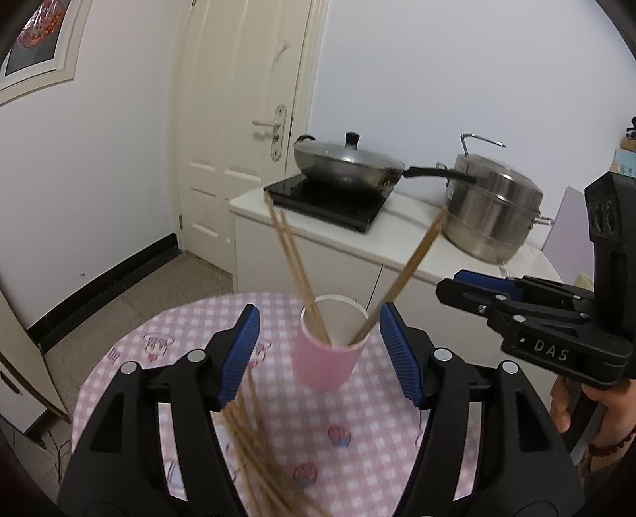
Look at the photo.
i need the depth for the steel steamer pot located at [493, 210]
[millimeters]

470 mm

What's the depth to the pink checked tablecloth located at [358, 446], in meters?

0.221 m

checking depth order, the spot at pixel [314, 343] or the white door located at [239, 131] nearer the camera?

The spot at pixel [314, 343]

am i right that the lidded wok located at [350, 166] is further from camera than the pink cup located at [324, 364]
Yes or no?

Yes

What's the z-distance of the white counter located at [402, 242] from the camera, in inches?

21.6 in

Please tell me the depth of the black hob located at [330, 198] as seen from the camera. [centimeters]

60.0 cm

